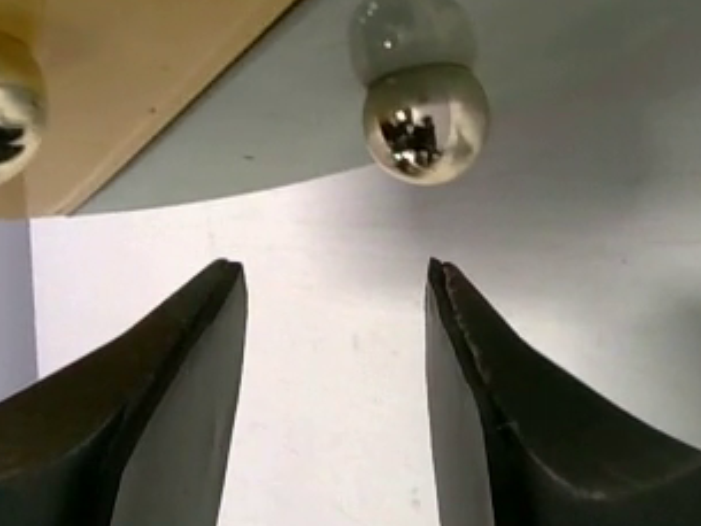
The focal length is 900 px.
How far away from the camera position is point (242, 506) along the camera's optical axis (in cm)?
39.3

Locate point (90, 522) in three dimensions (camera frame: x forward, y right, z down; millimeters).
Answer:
(72, -20, 20)

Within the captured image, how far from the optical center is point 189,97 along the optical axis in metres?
0.151

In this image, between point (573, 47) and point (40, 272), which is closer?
point (573, 47)

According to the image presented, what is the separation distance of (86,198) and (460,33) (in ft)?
0.323

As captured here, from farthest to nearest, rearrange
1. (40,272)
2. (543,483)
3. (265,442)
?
(40,272), (265,442), (543,483)

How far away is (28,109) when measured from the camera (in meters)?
0.119

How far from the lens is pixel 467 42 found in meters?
0.151

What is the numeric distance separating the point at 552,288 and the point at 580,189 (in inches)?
1.02

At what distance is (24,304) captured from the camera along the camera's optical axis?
29.98 inches

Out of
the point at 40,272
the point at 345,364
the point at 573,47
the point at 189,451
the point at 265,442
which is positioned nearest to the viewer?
the point at 189,451

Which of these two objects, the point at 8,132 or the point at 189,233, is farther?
the point at 189,233

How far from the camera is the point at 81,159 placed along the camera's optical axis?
174 millimetres

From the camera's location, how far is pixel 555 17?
14.7cm

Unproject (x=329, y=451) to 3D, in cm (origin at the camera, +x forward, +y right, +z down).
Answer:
(32.3, -0.7, 6.6)

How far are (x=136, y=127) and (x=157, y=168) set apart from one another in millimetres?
30

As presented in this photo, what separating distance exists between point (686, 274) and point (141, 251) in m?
0.353

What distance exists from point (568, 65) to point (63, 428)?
129mm

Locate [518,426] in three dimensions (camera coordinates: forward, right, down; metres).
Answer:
(0.084, 0.015, 0.015)

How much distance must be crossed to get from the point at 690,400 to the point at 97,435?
5.60 inches

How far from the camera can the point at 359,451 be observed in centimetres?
30.6

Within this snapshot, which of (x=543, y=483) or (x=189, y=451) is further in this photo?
(x=189, y=451)

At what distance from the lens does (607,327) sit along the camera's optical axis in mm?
205
